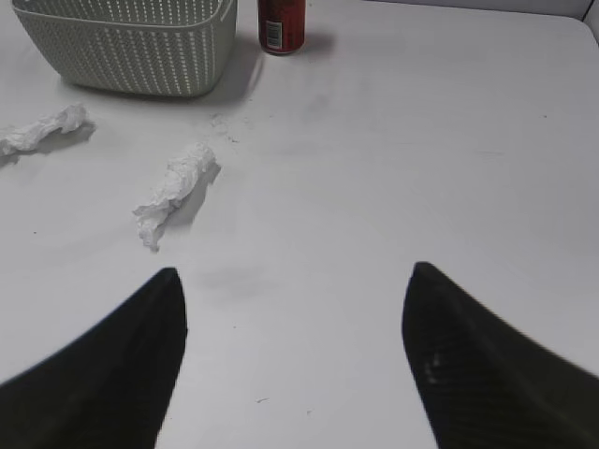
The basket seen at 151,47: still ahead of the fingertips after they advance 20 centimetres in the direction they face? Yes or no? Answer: Yes.
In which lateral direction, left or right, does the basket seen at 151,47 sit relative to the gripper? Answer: Left.
